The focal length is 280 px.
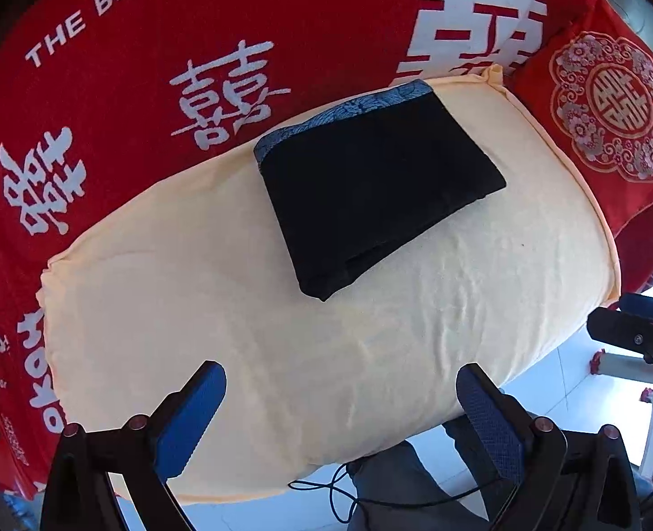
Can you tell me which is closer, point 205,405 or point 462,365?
point 205,405

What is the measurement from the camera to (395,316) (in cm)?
32.2

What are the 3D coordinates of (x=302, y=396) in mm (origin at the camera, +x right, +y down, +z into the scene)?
(-31, 164, 322)

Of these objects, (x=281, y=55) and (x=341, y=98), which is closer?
(x=281, y=55)

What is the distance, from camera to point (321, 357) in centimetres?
32.6

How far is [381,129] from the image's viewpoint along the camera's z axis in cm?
30.0

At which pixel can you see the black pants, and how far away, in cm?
[373,192], 28.2 cm

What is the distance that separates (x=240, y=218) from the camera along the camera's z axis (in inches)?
14.94

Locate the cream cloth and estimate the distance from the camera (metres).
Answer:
(202, 292), 0.355 metres

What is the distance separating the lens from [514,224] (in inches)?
13.25

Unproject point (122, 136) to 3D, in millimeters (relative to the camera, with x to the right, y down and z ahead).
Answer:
(-284, -183, 277)

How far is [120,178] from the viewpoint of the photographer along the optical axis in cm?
32.8

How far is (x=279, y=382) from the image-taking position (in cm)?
32.8

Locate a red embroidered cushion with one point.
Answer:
[616, 107]

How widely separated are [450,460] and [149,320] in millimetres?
1027

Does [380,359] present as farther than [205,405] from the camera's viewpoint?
Yes

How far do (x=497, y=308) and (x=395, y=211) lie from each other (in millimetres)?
199

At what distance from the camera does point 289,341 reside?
1.100 feet

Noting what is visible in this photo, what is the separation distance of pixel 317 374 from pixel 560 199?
48.2 centimetres

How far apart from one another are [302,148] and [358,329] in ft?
0.73
